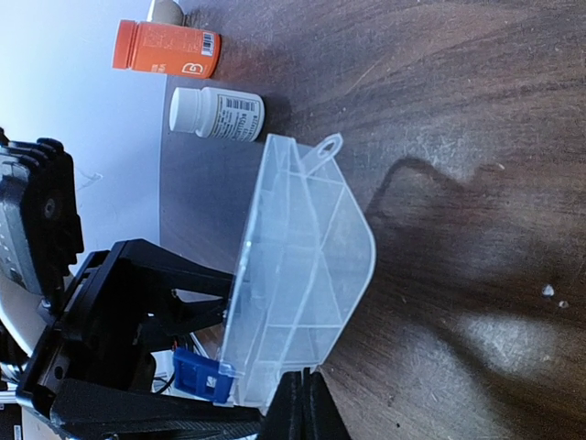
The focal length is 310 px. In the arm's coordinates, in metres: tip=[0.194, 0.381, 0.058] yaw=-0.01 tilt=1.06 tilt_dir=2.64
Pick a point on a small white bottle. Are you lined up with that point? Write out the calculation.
Small white bottle: at (211, 112)
Where the gripper would land, going straight down: (394, 349)
Gap right in the picture ≈ -0.099 m
Gap up in the picture ≈ 0.121 m
Picture right, in the arm's axes = (cos(yaw), sin(yaw)) = (cos(-0.01), sin(-0.01)) = (1.000, -0.010)
Picture up, in the arm's axes = (-sin(yaw), cos(yaw)) = (0.010, 1.000)
Move = gap right × picture right + gap up × picture up = -0.099 × (1.000, -0.010) + 0.121 × (0.010, 1.000) = (-0.098, 0.122) m
Target = tip + move = (0.194, 0.381) + (-0.098, 0.122) = (0.096, 0.503) m
Length of the move = √((-0.098)² + 0.122²) = 0.156 m
Lined up (within 0.02 m)? 0.156 ≥ 0.02, so no
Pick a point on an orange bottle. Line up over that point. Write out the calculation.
Orange bottle: at (169, 49)
Where the gripper would land, going straight down: (394, 349)
Gap right in the picture ≈ -0.196 m
Gap up in the picture ≈ 0.220 m
Picture right, in the arm's axes = (cos(yaw), sin(yaw)) = (cos(-0.01), sin(-0.01)) = (1.000, -0.010)
Picture up, in the arm's axes = (-sin(yaw), cos(yaw)) = (0.010, 1.000)
Move = gap right × picture right + gap up × picture up = -0.196 × (1.000, -0.010) + 0.220 × (0.010, 1.000) = (-0.194, 0.222) m
Target = tip + move = (0.194, 0.381) + (-0.194, 0.222) = (0.000, 0.603) m
Length of the move = √((-0.194)² + 0.222²) = 0.295 m
Already lined up (within 0.02 m)? 0.295 ≥ 0.02, so no
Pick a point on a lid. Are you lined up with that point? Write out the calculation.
Lid: at (126, 27)
Where the gripper would land, going straight down: (394, 349)
Gap right in the picture ≈ -0.192 m
Gap up in the picture ≈ 0.239 m
Picture right, in the arm's axes = (cos(yaw), sin(yaw)) = (cos(-0.01), sin(-0.01)) = (1.000, -0.010)
Picture up, in the arm's axes = (-sin(yaw), cos(yaw)) = (0.010, 1.000)
Move = gap right × picture right + gap up × picture up = -0.192 × (1.000, -0.010) + 0.239 × (0.010, 1.000) = (-0.190, 0.241) m
Target = tip + move = (0.194, 0.381) + (-0.190, 0.241) = (0.004, 0.622) m
Length of the move = √((-0.190)² + 0.241²) = 0.307 m
Lined up (within 0.02 m)? 0.307 ≥ 0.02, so no
